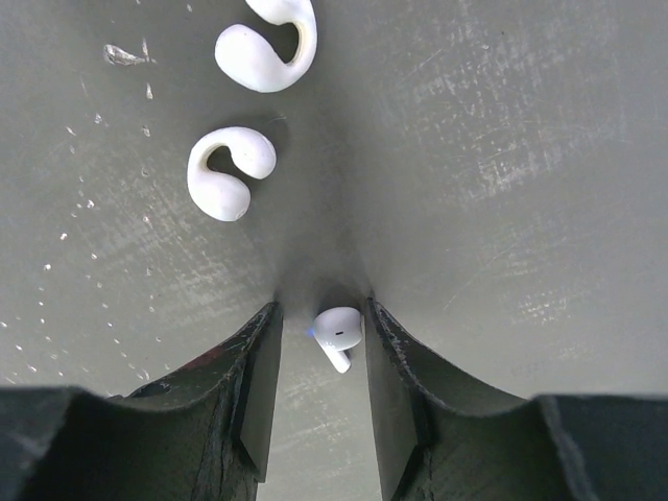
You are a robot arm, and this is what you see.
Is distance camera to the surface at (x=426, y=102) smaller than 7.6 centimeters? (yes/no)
no

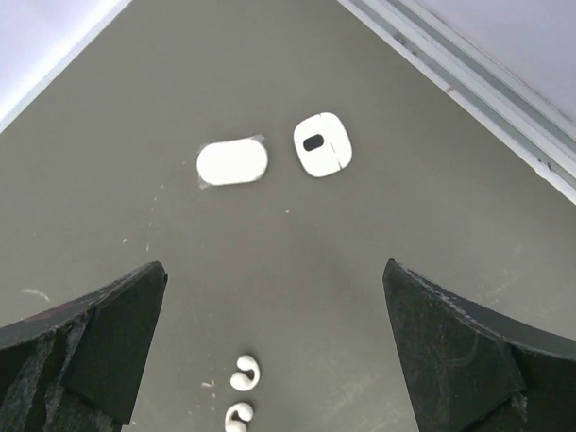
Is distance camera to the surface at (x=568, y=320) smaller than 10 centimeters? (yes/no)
no

